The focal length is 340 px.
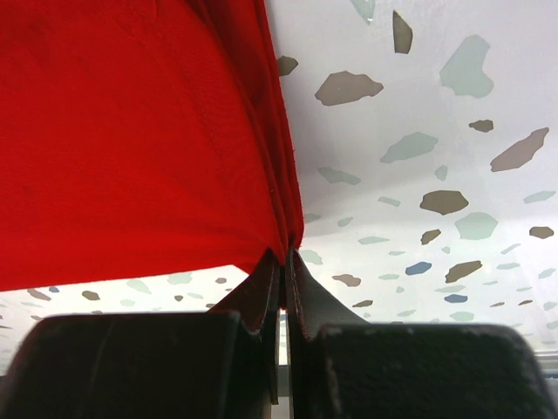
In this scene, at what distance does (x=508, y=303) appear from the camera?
228 millimetres

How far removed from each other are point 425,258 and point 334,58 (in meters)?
0.127

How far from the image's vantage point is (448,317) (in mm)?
248

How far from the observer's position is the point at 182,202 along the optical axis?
0.506 ft

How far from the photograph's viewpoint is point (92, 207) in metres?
0.163

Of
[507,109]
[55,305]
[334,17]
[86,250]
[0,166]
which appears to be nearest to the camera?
[334,17]

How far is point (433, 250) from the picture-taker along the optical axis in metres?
0.182

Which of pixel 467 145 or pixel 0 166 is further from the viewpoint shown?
pixel 0 166

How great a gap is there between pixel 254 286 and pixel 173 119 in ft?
0.225

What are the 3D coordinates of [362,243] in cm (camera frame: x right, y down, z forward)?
(4.0, 1.5, 17.9)

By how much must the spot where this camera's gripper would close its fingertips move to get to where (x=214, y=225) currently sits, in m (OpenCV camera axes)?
(-0.033, -0.013, 0.014)

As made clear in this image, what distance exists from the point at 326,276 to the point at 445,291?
0.079 meters

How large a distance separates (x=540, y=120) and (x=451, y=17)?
54 mm

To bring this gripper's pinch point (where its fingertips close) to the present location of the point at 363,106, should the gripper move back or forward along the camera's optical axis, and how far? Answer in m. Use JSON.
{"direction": "back", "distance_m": 0.033}

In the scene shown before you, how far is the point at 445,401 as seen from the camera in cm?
2.9

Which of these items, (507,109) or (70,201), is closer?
(507,109)

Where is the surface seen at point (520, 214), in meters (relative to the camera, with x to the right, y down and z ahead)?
(0.108, 0.000, 0.157)

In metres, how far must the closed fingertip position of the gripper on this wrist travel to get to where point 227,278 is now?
0.076

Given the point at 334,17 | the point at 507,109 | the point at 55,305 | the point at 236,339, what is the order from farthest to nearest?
the point at 55,305, the point at 507,109, the point at 334,17, the point at 236,339

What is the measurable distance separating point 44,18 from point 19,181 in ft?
0.281

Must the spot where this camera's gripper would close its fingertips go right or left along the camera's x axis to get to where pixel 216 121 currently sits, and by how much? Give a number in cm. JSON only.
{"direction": "left", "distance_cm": 2.3}

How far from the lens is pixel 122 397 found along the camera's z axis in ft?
0.096

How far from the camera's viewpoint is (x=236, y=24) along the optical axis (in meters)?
0.097

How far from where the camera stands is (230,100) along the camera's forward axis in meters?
0.114

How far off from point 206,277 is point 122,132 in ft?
0.361

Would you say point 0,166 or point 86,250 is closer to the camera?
point 0,166

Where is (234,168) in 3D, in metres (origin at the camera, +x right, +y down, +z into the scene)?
(-0.020, -0.018, 0.135)
